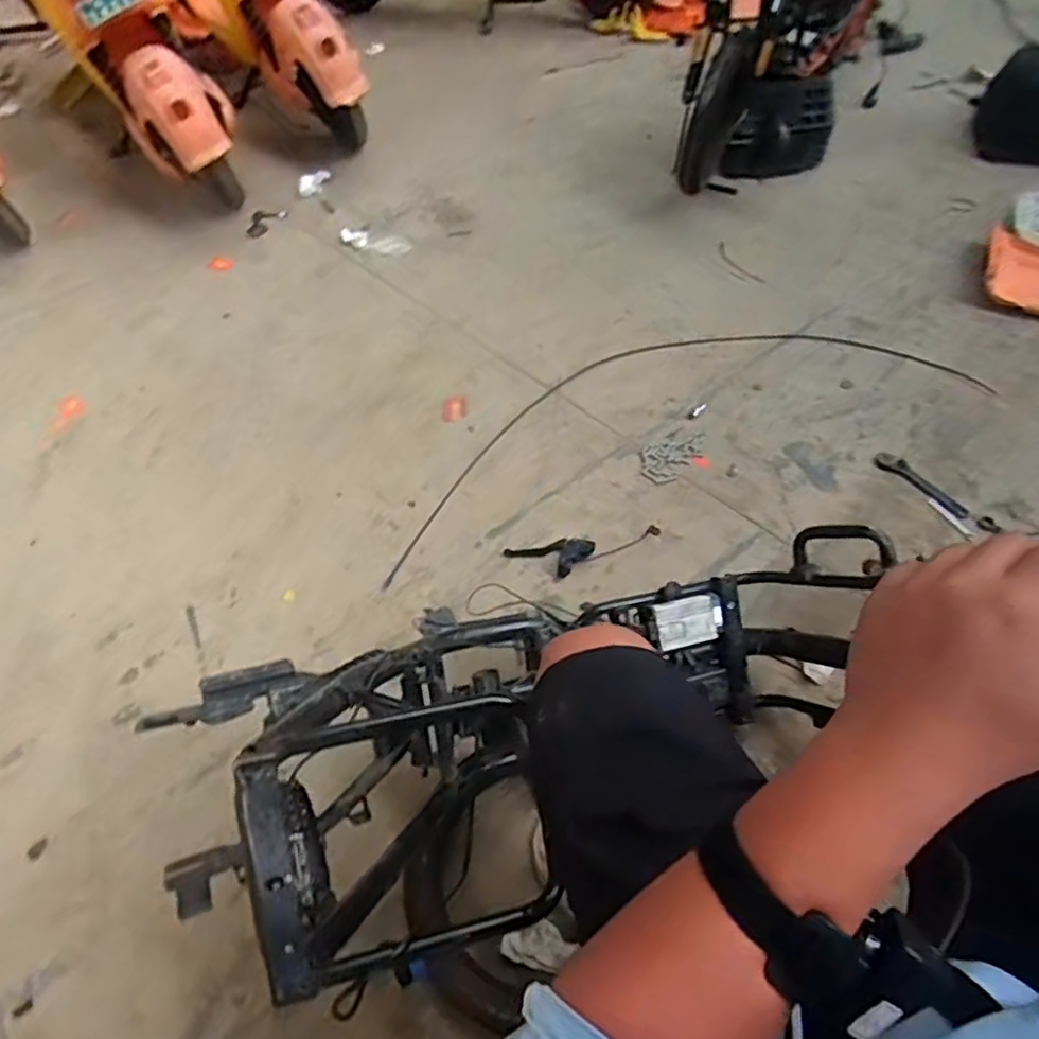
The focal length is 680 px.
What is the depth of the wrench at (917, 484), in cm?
137.3
